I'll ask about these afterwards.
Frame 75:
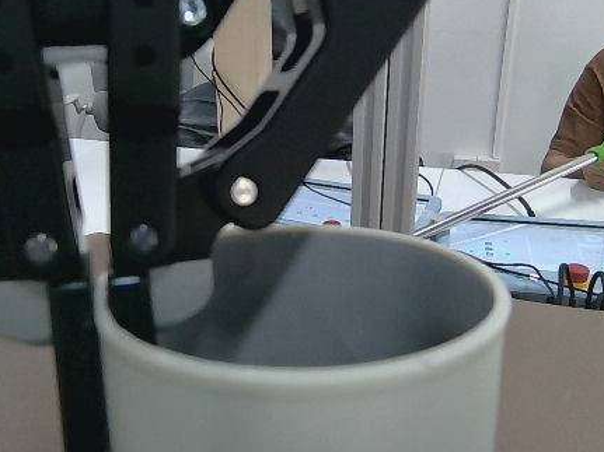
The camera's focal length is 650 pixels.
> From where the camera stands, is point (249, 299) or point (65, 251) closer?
point (65, 251)
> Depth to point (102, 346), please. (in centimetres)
approximately 11.1 centimetres
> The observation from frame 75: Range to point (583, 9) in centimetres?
approximately 226.1 centimetres
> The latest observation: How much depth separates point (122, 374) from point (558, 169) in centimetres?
approximately 99.0 centimetres
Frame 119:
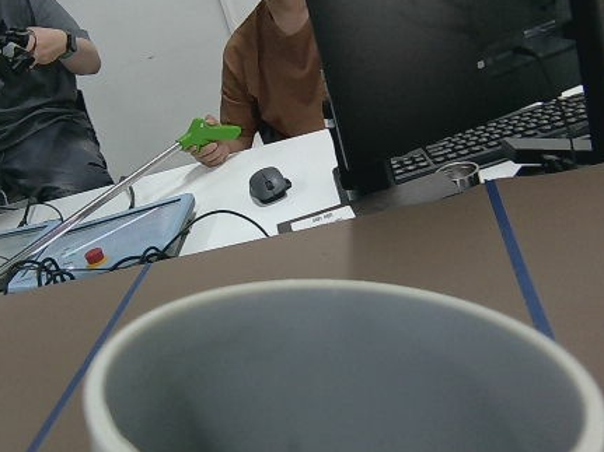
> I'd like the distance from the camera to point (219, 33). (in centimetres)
approximately 252.6 centimetres
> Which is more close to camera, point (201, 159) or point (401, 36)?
point (401, 36)
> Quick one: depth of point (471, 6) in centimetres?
approximately 71.7 centimetres
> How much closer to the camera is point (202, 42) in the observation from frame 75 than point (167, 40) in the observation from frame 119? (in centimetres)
243.6 centimetres
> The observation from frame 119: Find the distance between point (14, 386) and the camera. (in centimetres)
approximately 60.7 centimetres
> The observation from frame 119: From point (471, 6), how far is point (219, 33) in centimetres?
approximately 195.0 centimetres
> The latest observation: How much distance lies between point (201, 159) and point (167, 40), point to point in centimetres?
approximately 136.2 centimetres
